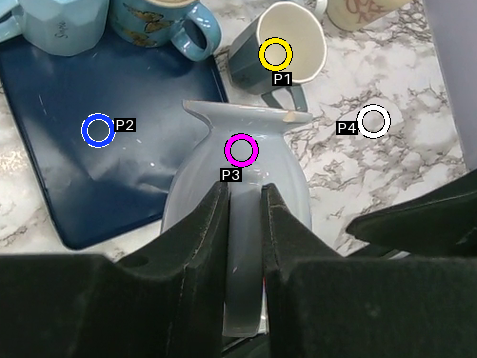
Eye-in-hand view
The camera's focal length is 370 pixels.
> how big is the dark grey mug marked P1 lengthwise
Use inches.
4.4 inches
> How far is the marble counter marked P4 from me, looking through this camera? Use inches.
22.2 inches
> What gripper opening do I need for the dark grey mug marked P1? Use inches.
3.0 inches
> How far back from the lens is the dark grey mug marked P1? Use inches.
15.9 inches
